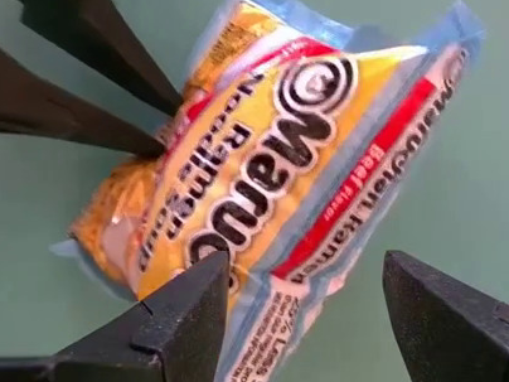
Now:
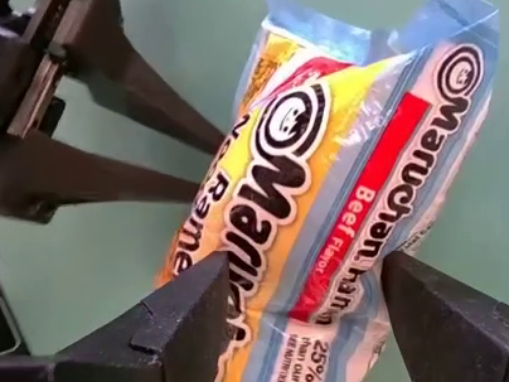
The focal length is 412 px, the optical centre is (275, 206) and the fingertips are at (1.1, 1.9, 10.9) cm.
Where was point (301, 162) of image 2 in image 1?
[329, 119]
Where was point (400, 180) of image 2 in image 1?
[404, 146]
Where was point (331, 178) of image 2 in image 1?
[354, 136]
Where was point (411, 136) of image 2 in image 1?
[419, 111]
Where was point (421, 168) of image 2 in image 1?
[418, 139]
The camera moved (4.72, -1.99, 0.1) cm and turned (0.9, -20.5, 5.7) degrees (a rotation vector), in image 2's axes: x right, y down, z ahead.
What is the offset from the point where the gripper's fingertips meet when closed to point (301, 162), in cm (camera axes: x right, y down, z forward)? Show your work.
In image 1: (329, 119)
Lens distortion: small
With the camera's turn undone = (329, 119) rotated by (-0.9, 20.5, -5.7) degrees = (483, 103)
Parallax in x = 483 - 301 = 182 px
Pixels from centre = 483 - 275 = 208 px
Depth = (focal length · move right - pixels from centre · move ahead) / parallax = (412 · 4.72 - 208 · 0.1) / 182 = (1944.64 - 20.8) / 182 = 1923.84 / 182 = 10.6 cm
Right of the camera = (x - centre x) · depth / focal length = (301 - 275) · 10.6 / 412 = 0.7 cm
Down from the camera = (y - centre y) · depth / focal length = (162 - 206) · 10.6 / 412 = -1.1 cm
Offset = (right, down, depth) - fingertips = (0.7, -1.1, 10.6) - (1.1, 1.9, 10.9) = (-0.4, -3.0, -0.3) cm
Would closing now pinch that exact spot? no
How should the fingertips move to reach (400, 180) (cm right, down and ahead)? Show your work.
In image 1: (404, 146)
Lens distortion: small
With the camera's turn undone = (404, 146) rotated by (-0.9, 20.5, -5.7) degrees = (586, 118)
Parallax in x = 586 - 400 = 186 px
Pixels from centre = 586 - 275 = 311 px
Depth = (focal length · move right - pixels from centre · move ahead) / parallax = (412 · 4.72 - 311 · 0.1) / 186 = (1944.64 - 31.1) / 186 = 1913.54 / 186 = 10.3 cm
Right of the camera = (x - centre x) · depth / focal length = (400 - 275) · 10.3 / 412 = 3.1 cm
Down from the camera = (y - centre y) · depth / focal length = (180 - 206) · 10.3 / 412 = -0.7 cm
Offset = (right, down, depth) - fingertips = (3.1, -0.7, 10.3) - (1.1, 1.9, 10.9) = (2.0, -2.6, -0.6) cm
Would closing now pinch that exact spot? no
